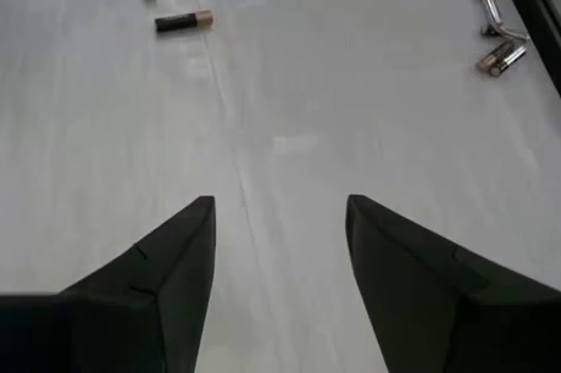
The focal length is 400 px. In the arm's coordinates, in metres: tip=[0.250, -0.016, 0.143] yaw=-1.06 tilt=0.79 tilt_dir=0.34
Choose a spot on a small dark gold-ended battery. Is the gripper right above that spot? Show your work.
Small dark gold-ended battery: pixel (199, 20)
Going straight down, the gripper lands at: (223, 278)
Gap right in the image ~ -0.025 m
Gap up in the image ~ 0.187 m
Image right, in the arm's axes = (cos(yaw), sin(yaw)) = (cos(-1.06), sin(-1.06)) = (0.489, -0.872)
Image up, in the arm's axes = (-sin(yaw), cos(yaw)) = (0.872, 0.489)
Move = gap right * image right + gap up * image up = -0.025 * (0.489, -0.872) + 0.187 * (0.872, 0.489) = (0.151, 0.113) m
Goal = tip + move = (0.250, -0.016) + (0.151, 0.113) = (0.401, 0.097) m
Length of the move = sqrt(0.151**2 + 0.113**2) = 0.189 m
Lined up (within 0.02 m)? 0.189 >= 0.02, so no
